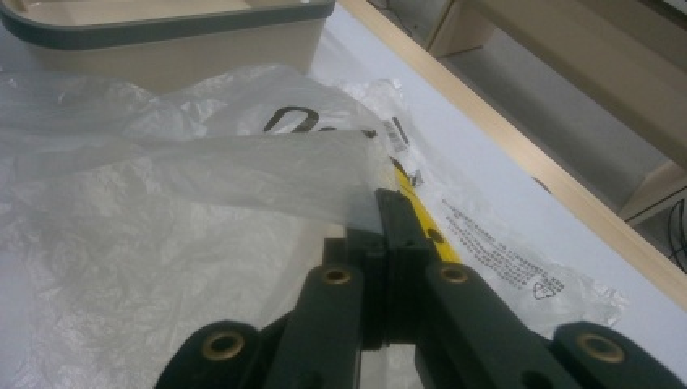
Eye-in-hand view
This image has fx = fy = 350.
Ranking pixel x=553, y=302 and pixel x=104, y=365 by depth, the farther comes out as pixel x=553, y=302.
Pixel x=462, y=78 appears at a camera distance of 186 centimeters.
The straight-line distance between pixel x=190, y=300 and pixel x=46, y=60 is 19 centimeters.
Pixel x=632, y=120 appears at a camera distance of 131 centimeters.
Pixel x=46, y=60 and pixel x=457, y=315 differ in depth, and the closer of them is pixel x=457, y=315.
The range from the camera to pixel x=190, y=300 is 23 centimeters.
